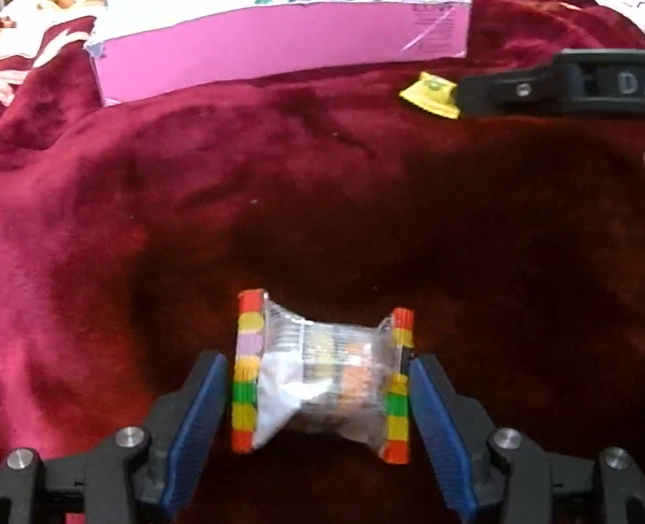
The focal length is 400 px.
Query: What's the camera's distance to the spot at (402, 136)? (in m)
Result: 0.179 m.
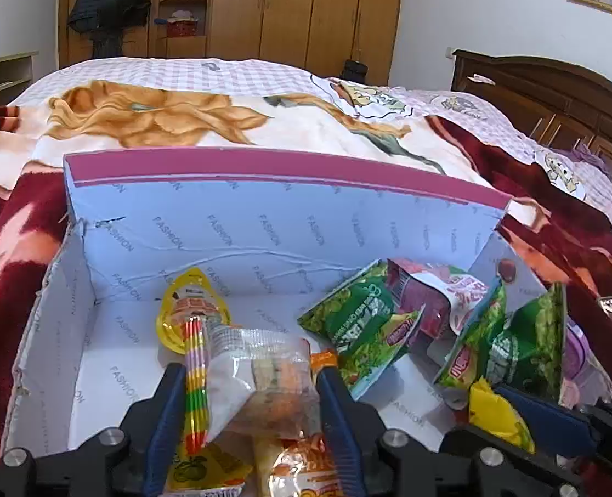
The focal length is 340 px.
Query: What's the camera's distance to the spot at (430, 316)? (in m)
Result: 0.173 m.
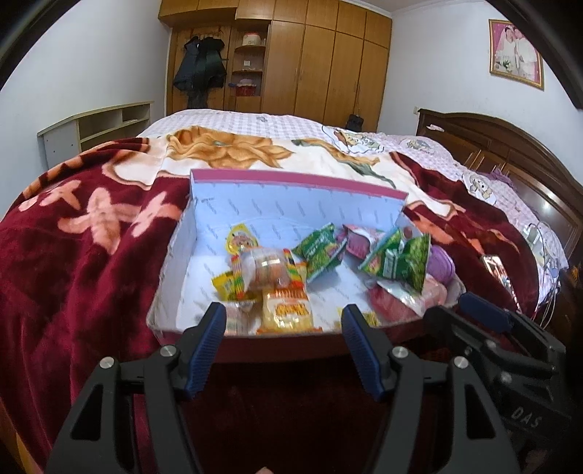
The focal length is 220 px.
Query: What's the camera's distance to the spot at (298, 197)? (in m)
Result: 0.253 m.
